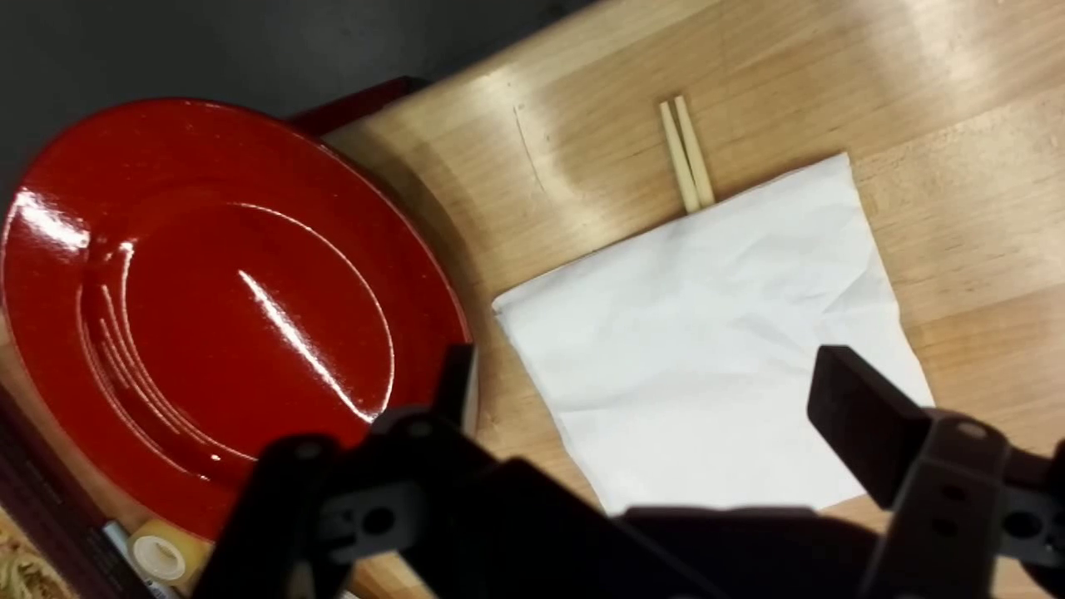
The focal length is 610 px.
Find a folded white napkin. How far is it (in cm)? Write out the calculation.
Pixel: (707, 333)
Endpoints: (562, 440), (897, 304)
Span in pixels = √((897 - 562)² + (440 - 304)²) = 362 px
Real span ≈ 16.8 cm
Depth = focal length × real span / span in pixels = 610 × 16.8 / 362 = 28.3 cm
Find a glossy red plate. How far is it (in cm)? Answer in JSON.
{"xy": [242, 300], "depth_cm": 33.6}
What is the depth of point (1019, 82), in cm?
22.7
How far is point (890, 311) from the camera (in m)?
0.263
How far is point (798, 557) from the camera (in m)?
0.085
